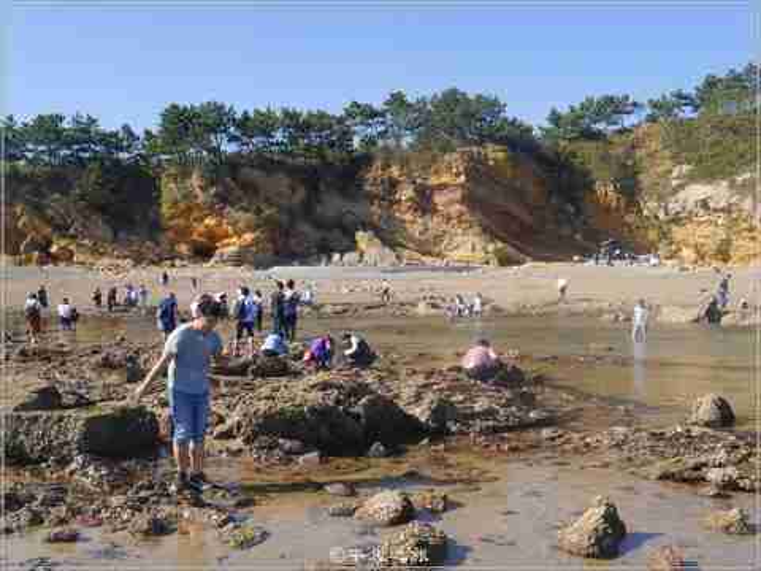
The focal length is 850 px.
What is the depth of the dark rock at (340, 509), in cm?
601.2
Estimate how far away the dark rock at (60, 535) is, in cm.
534.6
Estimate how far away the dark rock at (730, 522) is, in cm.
571.1
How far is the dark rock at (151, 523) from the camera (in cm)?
553.5
